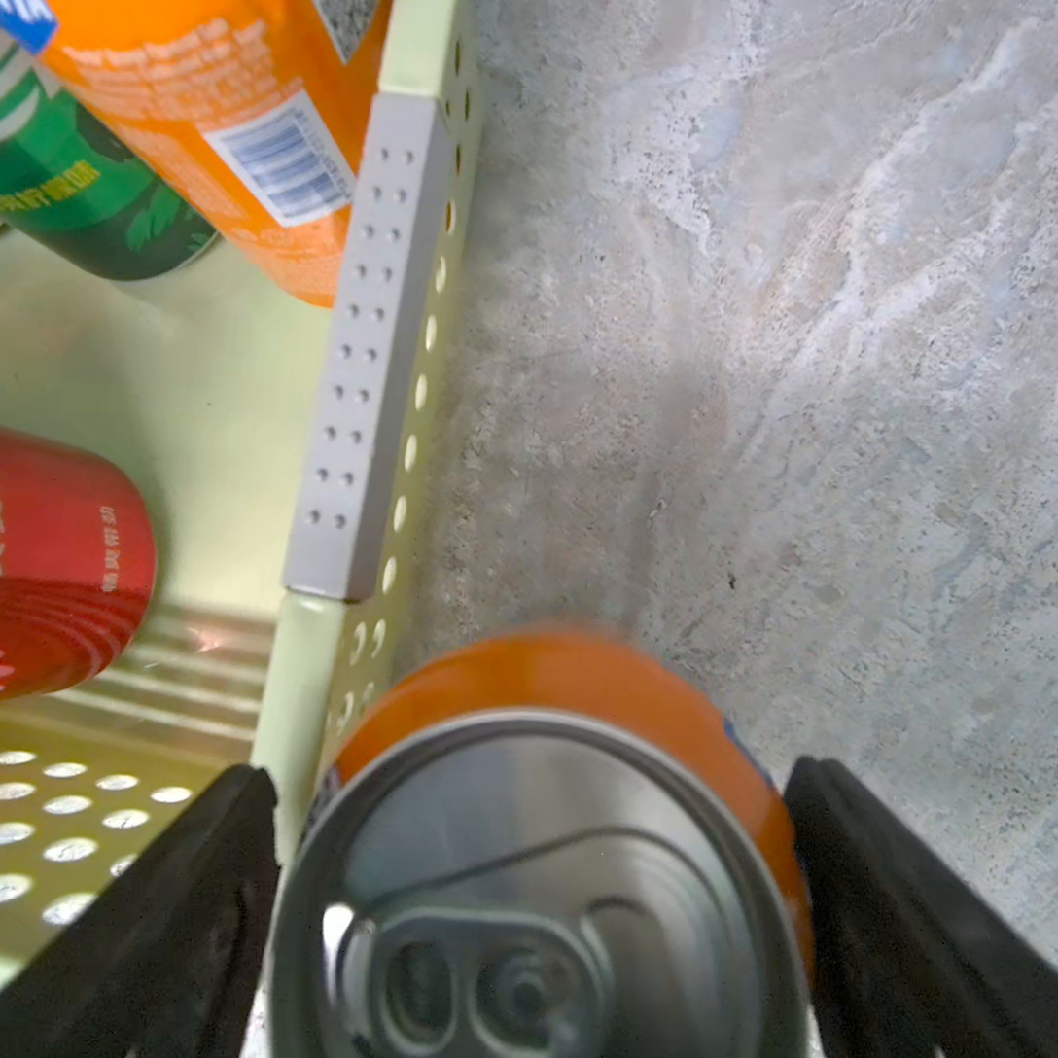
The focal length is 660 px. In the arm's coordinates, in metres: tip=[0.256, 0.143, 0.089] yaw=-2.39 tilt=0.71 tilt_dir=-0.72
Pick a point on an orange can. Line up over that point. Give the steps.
Orange can: at (541, 916)
Where the gripper would land: (521, 896)
Offset right in the image ≈ 0.004 m
Offset up in the image ≈ 0.006 m (measured in the arm's xy plane; from this camera angle, the point appears below the landing spot)
Image right, in the arm's axes = (cos(yaw), sin(yaw)) = (cos(-2.39), sin(-2.39)) = (-0.731, -0.683)
Image up, in the arm's axes = (-sin(yaw), cos(yaw)) = (0.683, -0.731)
Move = offset right × image right + offset up × image up = 0.004 × (-0.731, -0.683) + 0.006 × (0.683, -0.731) = (0.001, -0.007) m
Target = tip + move = (0.256, 0.143) + (0.001, -0.007) = (0.257, 0.136) m
Length of the move = √(0.001² + (-0.007)²) = 0.007 m
Already lined up (within 0.02 m)? 0.007 < 0.02, so yes
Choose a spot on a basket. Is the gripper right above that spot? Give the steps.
Basket: at (370, 352)
Where the gripper would land: (521, 896)
Offset right in the image ≈ -0.028 m
Offset up in the image ≈ 0.082 m
Image right, in the arm's axes = (cos(yaw), sin(yaw)) = (cos(-2.39), sin(-2.39)) = (-0.731, -0.683)
Image up, in the arm's axes = (-sin(yaw), cos(yaw)) = (0.683, -0.731)
Move = offset right × image right + offset up × image up = -0.028 × (-0.731, -0.683) + 0.082 × (0.683, -0.731) = (0.076, -0.041) m
Target = tip + move = (0.256, 0.143) + (0.076, -0.041) = (0.332, 0.102) m
Length of the move = √(0.076² + (-0.041)²) = 0.086 m
Lined up (within 0.02 m)? 0.086 ≥ 0.02, so no
